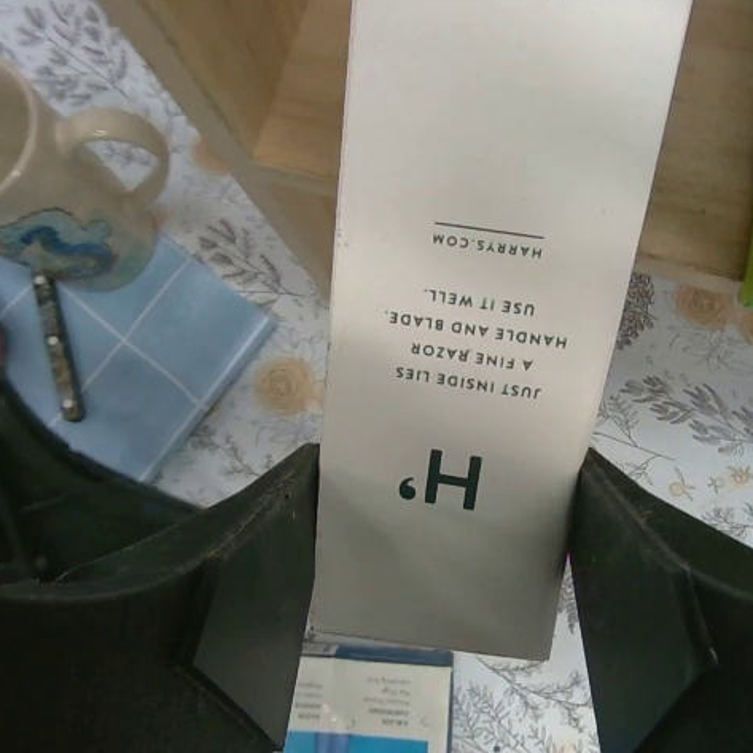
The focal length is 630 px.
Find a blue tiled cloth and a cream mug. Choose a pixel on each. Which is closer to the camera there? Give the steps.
Blue tiled cloth: at (161, 343), depth: about 42.3 cm
Cream mug: at (27, 195), depth: about 31.4 cm
Comparison: 31.4 < 42.3
Closer: cream mug
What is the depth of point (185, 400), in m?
0.41
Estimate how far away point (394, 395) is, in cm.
12.4
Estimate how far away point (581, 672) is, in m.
0.38
